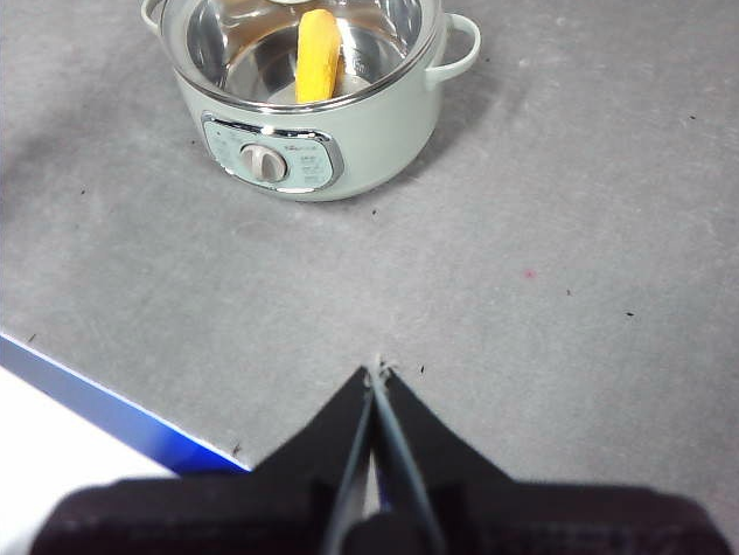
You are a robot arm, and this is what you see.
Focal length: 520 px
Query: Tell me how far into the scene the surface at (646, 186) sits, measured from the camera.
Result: 505 mm
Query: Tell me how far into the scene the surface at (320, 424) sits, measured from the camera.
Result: 97 mm
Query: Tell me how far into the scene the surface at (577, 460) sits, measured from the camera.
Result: 401 mm
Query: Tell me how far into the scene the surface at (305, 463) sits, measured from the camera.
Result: 83 mm
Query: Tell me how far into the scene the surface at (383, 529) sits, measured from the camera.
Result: 76 mm
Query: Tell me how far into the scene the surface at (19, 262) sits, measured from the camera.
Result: 507 mm
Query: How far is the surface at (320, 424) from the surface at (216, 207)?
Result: 460 mm
